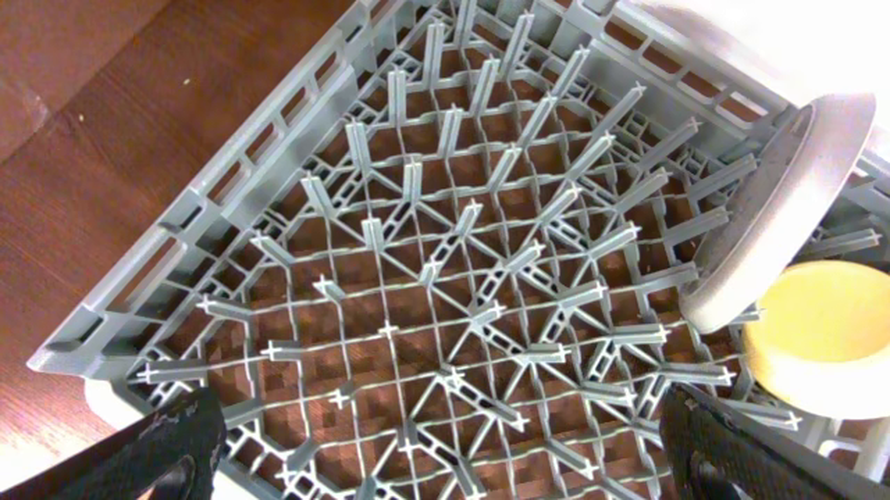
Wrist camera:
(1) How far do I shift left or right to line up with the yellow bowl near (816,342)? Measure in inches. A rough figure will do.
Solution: right: 10 inches
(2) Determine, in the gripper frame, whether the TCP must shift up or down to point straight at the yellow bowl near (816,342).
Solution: down
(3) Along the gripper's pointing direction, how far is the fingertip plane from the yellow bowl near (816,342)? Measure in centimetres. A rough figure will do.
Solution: about 19 centimetres
